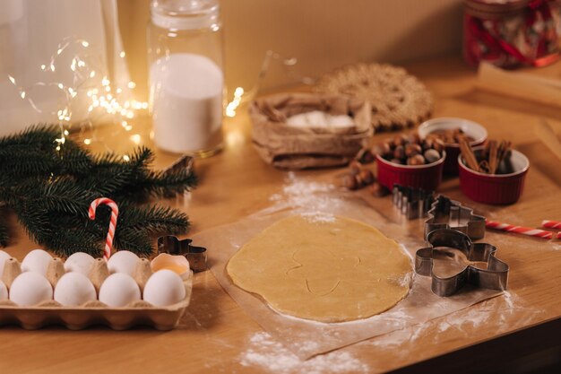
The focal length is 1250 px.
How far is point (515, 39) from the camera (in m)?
2.006
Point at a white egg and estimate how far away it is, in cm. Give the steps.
Location: (164, 289)
Opposite edges: (143, 294), (182, 284)
Size in the image = √((182 - 143)² + (294 - 284)²) = 40 px
Physical size ≈ 4.4 cm
Depth = focal length · physical size / size in the image = 1250 · 4.4 / 40 = 137.5 cm
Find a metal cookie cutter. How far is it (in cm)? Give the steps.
Location: (470, 270)
Opposite edges: (417, 251), (507, 274)
Size in the image = √((507 - 417)² + (274 - 251)²) = 93 px
Physical size ≈ 11.1 cm
Depth = focal length · physical size / size in the image = 1250 · 11.1 / 93 = 149.2 cm
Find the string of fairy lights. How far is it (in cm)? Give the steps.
Location: (110, 93)
Opposite edges: (19, 93), (312, 82)
Size in the image = √((312 - 19)² + (93 - 82)²) = 293 px
Physical size ≈ 42.2 cm
Depth = focal length · physical size / size in the image = 1250 · 42.2 / 293 = 180.0 cm
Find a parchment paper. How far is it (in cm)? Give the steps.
Location: (324, 332)
Opposite edges: (193, 238), (496, 294)
Size in the image = √((496 - 193)² + (294 - 238)²) = 308 px
Physical size ≈ 35.9 cm
Depth = focal length · physical size / size in the image = 1250 · 35.9 / 308 = 145.7 cm
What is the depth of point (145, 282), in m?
1.409
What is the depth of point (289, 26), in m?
1.972
